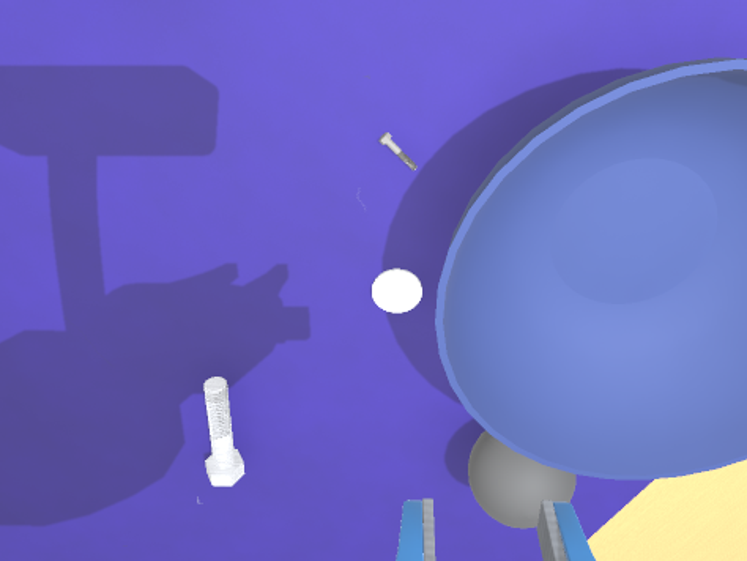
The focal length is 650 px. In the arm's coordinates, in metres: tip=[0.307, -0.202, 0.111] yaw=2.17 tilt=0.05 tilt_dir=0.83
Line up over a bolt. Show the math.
Bolt: at (397, 150)
Where the gripper would land: (431, 100)
Gap right in the picture ≈ -0.014 m
Gap up in the picture ≈ -0.021 m
Picture right, in the arm's axes = (cos(yaw), sin(yaw)) = (cos(2.17), sin(2.17)) = (-0.564, 0.826)
Picture up, in the arm's axes = (-sin(yaw), cos(yaw)) = (-0.826, -0.564)
Move = gap right × picture right + gap up × picture up = -0.014 × (-0.564, 0.826) + (-0.021) × (-0.826, -0.564) = (0.025, 0.000) m
Goal = tip + move = (0.307, -0.202) + (0.025, 0.000) = (0.332, -0.202) m
Length of the move = √(0.025² + 0.000²) = 0.025 m
Lined up to begin with (within 0.02 m)? 0.025 ≥ 0.02, so no
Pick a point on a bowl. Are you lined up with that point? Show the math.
Bowl: at (683, 268)
Where the gripper would land: (431, 100)
Gap right in the picture ≈ 0.122 m
Gap up in the picture ≈ -0.077 m
Picture right, in the arm's axes = (cos(yaw), sin(yaw)) = (cos(2.17), sin(2.17)) = (-0.564, 0.826)
Picture up, in the arm's axes = (-sin(yaw), cos(yaw)) = (-0.826, -0.564)
Move = gap right × picture right + gap up × picture up = 0.122 × (-0.564, 0.826) + (-0.077) × (-0.826, -0.564) = (-0.005, 0.144) m
Goal = tip + move = (0.307, -0.202) + (-0.005, 0.144) = (0.302, -0.058) m
Length of the move = √((-0.005)² + 0.144²) = 0.144 m
Lined up (within 0.02 m)? 0.144 ≥ 0.02, so no
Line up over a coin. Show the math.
Coin: at (396, 290)
Where the gripper would land: (431, 100)
Gap right in the picture ≈ -0.014 m
Gap up in the picture ≈ -0.092 m
Picture right, in the arm's axes = (cos(yaw), sin(yaw)) = (cos(2.17), sin(2.17)) = (-0.564, 0.826)
Picture up, in the arm's axes = (-sin(yaw), cos(yaw)) = (-0.826, -0.564)
Move = gap right × picture right + gap up × picture up = -0.014 × (-0.564, 0.826) + (-0.092) × (-0.826, -0.564) = (0.084, 0.040) m
Goal = tip + move = (0.307, -0.202) + (0.084, 0.040) = (0.391, -0.162) m
Length of the move = √(0.084² + 0.040²) = 0.093 m
Lined up to begin with (within 0.02 m)? 0.093 ≥ 0.02, so no
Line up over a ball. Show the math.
Ball: at (514, 482)
Where the gripper would land: (431, 100)
Gap right in the picture ≈ 0.045 m
Gap up in the picture ≈ -0.173 m
Picture right, in the arm's axes = (cos(yaw), sin(yaw)) = (cos(2.17), sin(2.17)) = (-0.564, 0.826)
Picture up, in the arm's axes = (-sin(yaw), cos(yaw)) = (-0.826, -0.564)
Move = gap right × picture right + gap up × picture up = 0.045 × (-0.564, 0.826) + (-0.173) × (-0.826, -0.564) = (0.118, 0.135) m
Goal = tip + move = (0.307, -0.202) + (0.118, 0.135) = (0.425, -0.067) m
Length of the move = √(0.118² + 0.135²) = 0.179 m
Lined up to begin with (within 0.02 m)? 0.179 ≥ 0.02, so no
